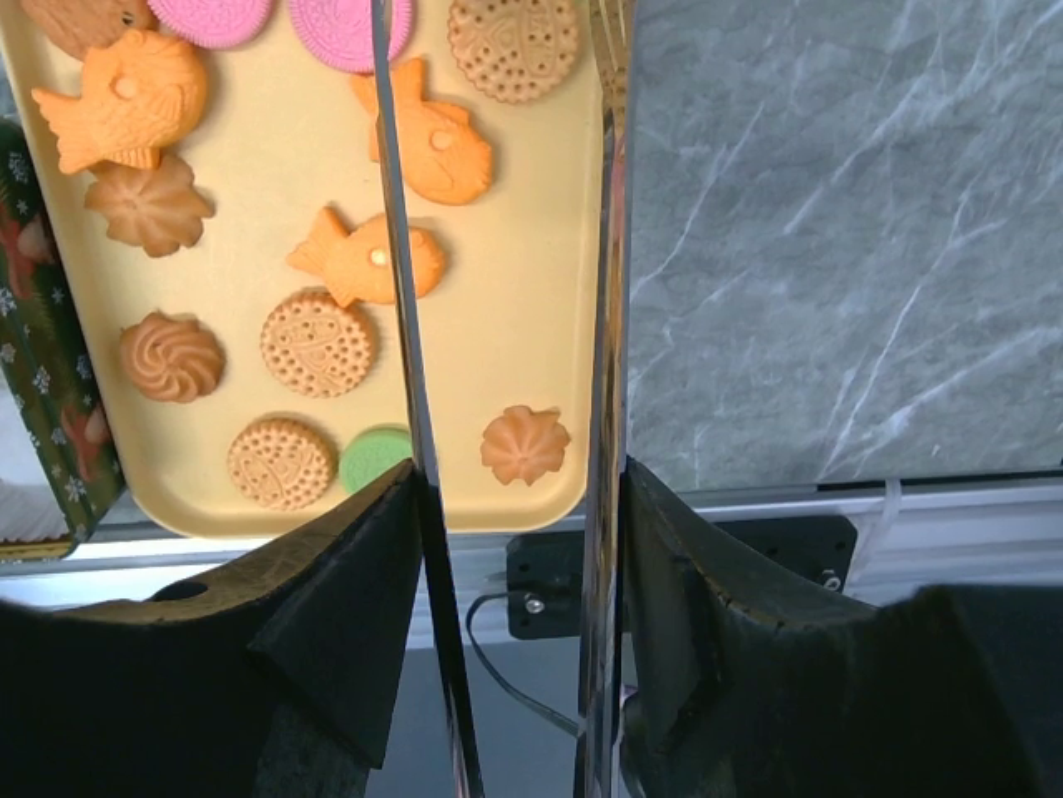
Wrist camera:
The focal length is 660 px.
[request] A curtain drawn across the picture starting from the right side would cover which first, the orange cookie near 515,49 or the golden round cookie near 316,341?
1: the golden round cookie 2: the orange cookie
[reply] 2: the orange cookie
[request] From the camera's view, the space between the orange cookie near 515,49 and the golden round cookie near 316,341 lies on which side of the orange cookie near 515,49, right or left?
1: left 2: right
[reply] 1: left
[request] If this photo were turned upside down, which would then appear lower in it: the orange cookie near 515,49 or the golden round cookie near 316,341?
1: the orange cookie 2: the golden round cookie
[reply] 1: the orange cookie
